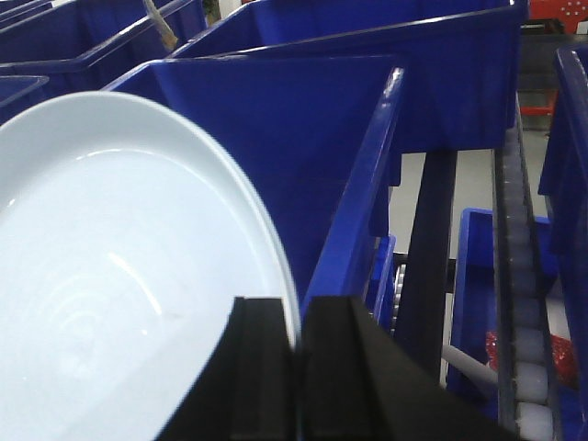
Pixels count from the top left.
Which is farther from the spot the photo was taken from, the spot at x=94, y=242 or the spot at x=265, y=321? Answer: spot at x=94, y=242
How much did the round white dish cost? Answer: Can't tell from the photo.
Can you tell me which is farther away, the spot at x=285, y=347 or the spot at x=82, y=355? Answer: spot at x=82, y=355
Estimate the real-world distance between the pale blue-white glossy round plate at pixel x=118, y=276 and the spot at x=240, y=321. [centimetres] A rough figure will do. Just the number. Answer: 8
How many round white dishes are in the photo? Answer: There is one round white dish.
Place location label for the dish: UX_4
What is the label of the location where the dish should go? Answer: UX_4
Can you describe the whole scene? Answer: A large, glossy white round dish fills the left side of the view, close to the camera. Behind it are several dark blue bins or panels with raised edges. On the right, a narrow gap shows a bright blue area with something red and something whitish in it.
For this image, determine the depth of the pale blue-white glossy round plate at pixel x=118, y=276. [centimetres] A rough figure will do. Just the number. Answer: 17
